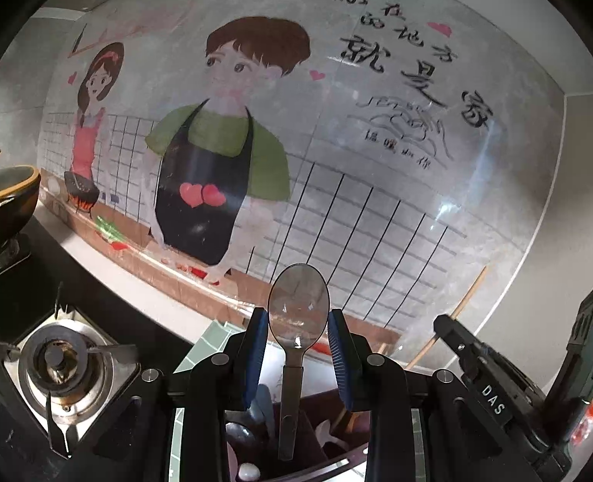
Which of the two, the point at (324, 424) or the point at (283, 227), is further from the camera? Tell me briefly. That would be the point at (283, 227).
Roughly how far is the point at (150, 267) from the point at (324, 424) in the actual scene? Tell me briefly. My estimate is 40.0 centimetres.
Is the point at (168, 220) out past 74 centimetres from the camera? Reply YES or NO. NO
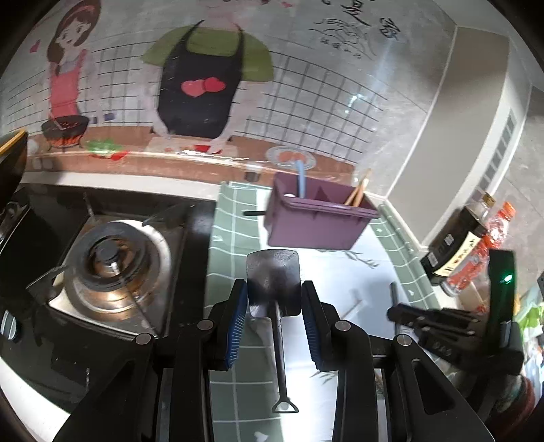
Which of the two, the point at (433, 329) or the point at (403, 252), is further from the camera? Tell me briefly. That would be the point at (403, 252).
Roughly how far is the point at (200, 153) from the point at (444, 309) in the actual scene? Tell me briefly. My estimate is 51.9 centimetres.
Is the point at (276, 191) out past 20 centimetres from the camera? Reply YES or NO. YES
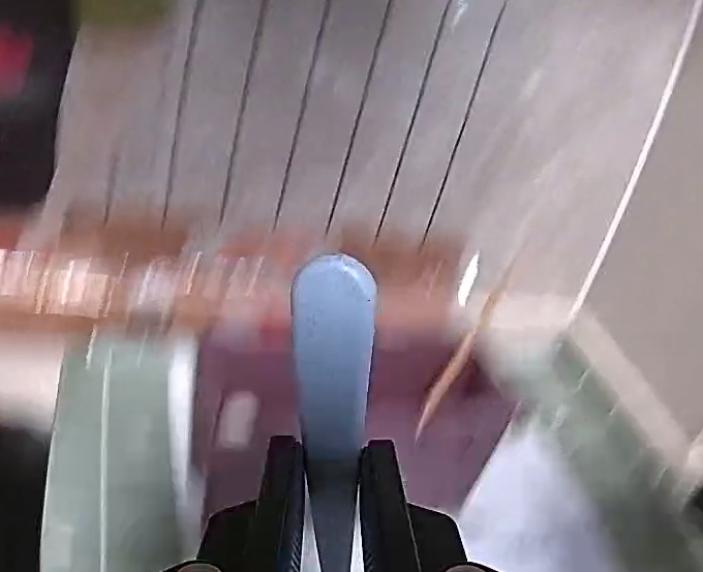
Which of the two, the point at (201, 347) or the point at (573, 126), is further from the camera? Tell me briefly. That would be the point at (573, 126).
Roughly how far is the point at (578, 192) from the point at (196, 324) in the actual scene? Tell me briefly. My estimate is 33.8 centimetres.
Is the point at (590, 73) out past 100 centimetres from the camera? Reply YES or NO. NO
